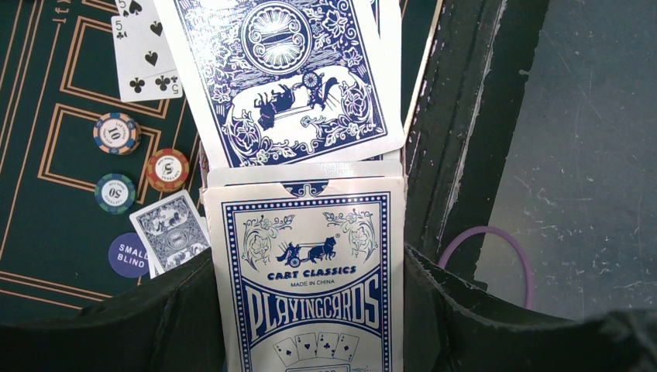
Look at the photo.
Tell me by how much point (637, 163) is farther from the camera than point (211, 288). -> 271 millimetres
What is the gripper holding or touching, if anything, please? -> A playing card box
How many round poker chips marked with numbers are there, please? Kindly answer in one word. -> Three
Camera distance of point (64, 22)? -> 334 millimetres
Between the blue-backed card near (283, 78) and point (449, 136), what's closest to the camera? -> The blue-backed card near (283, 78)
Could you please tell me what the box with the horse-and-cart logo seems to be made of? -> It seems to be made of thin printed cardboard.
